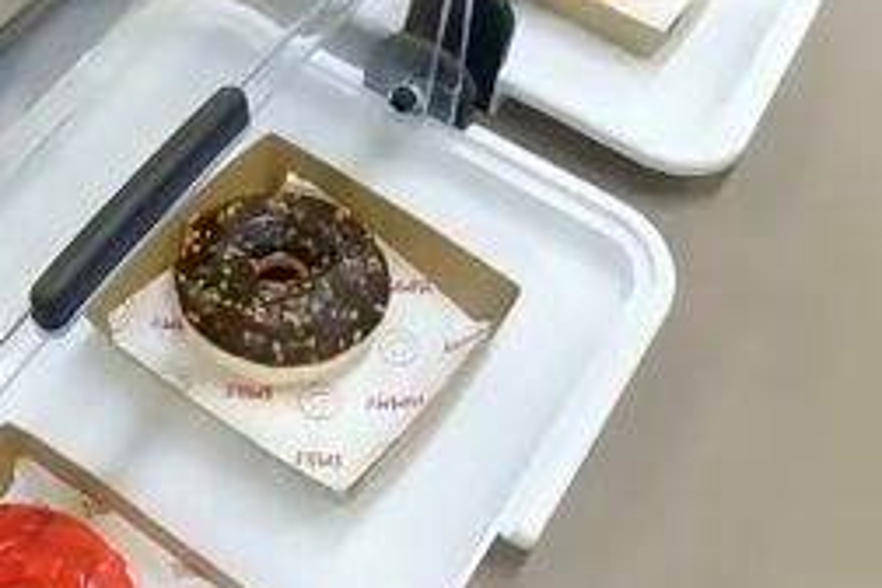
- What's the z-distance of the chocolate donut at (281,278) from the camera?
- 22.0 in
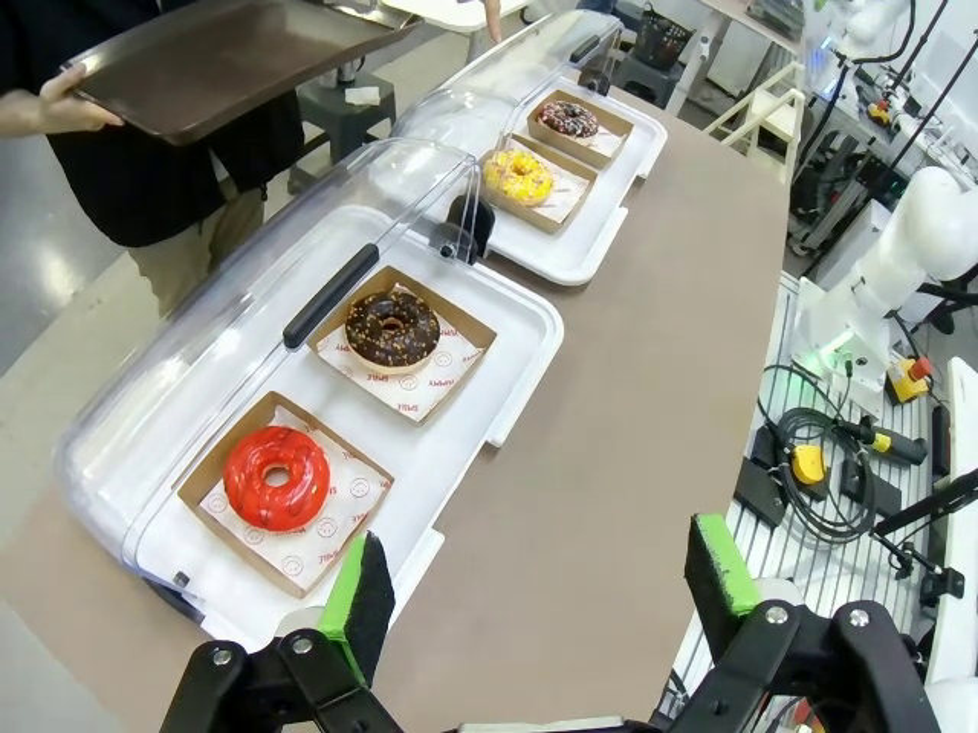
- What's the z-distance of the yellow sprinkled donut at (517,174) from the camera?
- 27.5 in
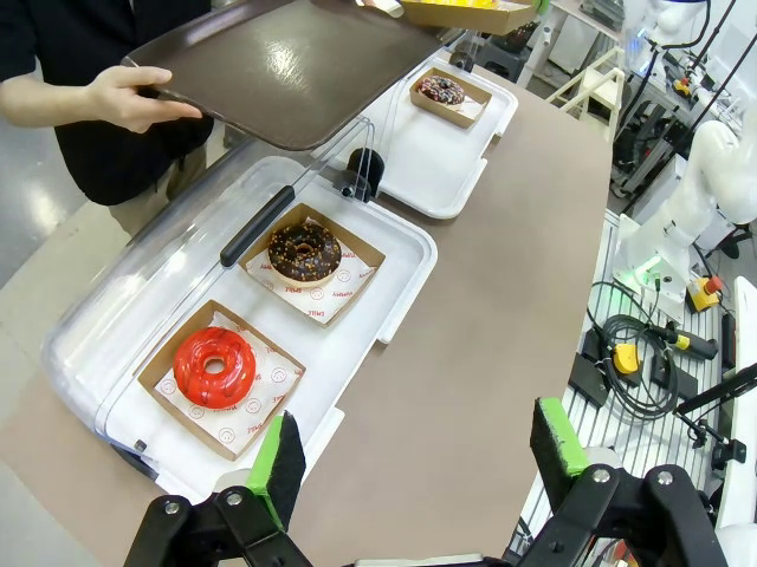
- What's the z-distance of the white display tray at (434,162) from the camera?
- 27.5 in
